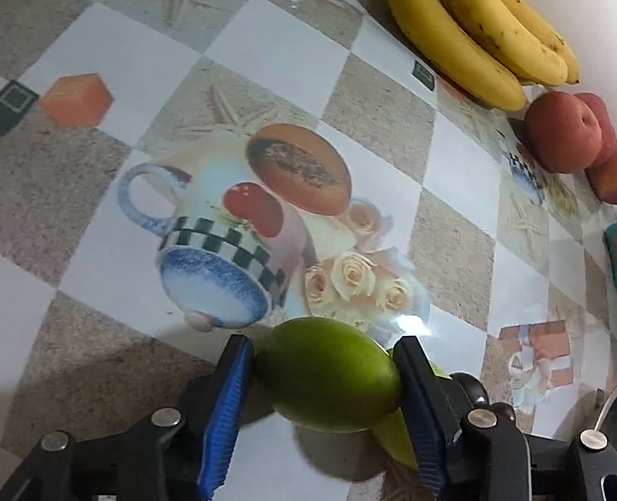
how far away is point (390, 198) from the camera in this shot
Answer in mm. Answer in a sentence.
Point (390, 198) sits 190 mm from the camera.
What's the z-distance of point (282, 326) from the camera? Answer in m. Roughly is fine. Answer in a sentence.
The estimated depth of point (282, 326) from the camera is 0.12 m.
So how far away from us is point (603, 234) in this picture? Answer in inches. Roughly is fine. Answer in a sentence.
The camera is separated from point (603, 234) by 13 in.
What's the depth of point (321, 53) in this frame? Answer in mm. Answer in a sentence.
The depth of point (321, 53) is 195 mm.
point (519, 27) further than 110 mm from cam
Yes.
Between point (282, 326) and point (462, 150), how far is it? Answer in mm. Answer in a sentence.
Point (282, 326) lies at a distance from point (462, 150) of about 177 mm.
